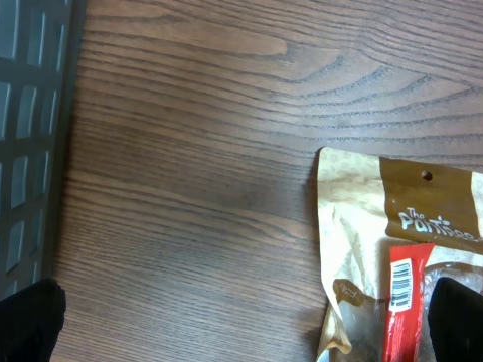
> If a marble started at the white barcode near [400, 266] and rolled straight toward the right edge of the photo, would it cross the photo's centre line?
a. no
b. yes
a.
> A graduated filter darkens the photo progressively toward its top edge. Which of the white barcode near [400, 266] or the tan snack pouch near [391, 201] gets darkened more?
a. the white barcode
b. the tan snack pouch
b.
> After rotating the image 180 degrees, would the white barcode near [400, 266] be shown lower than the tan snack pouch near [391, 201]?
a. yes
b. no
b.
